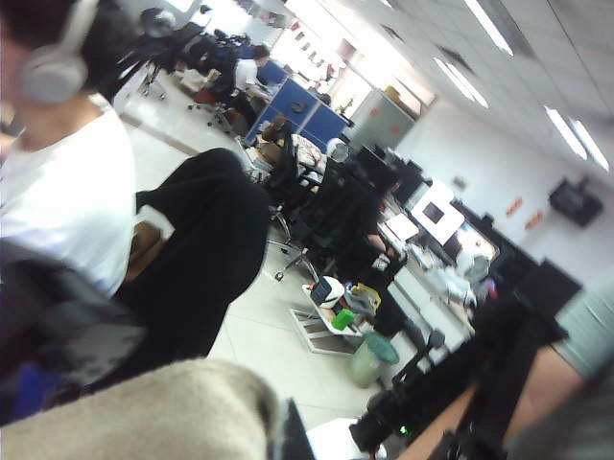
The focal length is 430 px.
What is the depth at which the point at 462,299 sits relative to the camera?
3.208m

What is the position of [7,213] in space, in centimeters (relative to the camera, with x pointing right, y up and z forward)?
(-50.4, 3.0, 71.5)

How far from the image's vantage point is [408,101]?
6.988 meters

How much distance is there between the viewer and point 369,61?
6.866 meters

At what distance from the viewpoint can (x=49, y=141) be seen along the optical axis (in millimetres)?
781

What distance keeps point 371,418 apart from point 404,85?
6.801 m

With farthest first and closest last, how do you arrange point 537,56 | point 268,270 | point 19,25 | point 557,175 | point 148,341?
point 557,175 > point 537,56 > point 268,270 > point 148,341 > point 19,25

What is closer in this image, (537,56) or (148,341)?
(148,341)

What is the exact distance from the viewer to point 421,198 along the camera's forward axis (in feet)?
13.920

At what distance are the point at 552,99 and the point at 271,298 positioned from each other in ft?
13.181

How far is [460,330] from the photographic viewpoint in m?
2.910

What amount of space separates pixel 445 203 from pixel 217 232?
3340 millimetres

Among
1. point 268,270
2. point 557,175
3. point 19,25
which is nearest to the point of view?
point 19,25

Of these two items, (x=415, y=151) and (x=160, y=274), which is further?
(x=415, y=151)

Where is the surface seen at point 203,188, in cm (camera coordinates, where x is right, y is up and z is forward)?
(-25.7, 10.0, 100.4)

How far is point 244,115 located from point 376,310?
159.60 inches

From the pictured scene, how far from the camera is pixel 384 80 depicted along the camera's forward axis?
6.926m

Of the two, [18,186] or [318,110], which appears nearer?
[18,186]

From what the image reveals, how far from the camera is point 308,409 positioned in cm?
238.7

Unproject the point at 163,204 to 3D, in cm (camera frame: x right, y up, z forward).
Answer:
(-37.7, 6.7, 108.5)

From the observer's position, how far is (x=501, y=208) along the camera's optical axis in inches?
268.80

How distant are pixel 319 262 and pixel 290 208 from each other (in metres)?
0.646

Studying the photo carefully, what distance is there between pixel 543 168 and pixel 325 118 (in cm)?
349.3
